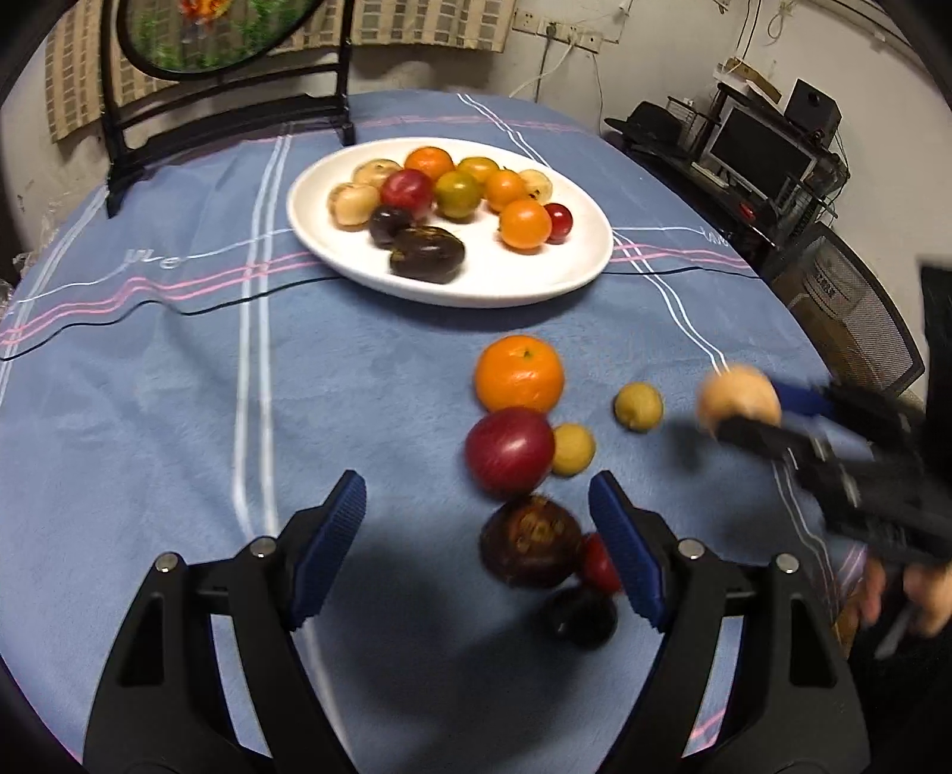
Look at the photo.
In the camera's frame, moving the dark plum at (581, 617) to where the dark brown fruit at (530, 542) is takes 0.020 m left, 0.029 m up and 0.016 m forward.
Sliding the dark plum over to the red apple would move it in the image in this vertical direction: up.
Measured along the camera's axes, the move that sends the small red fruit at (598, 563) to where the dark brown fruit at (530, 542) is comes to 0.028 m left, 0.010 m up and 0.004 m forward.
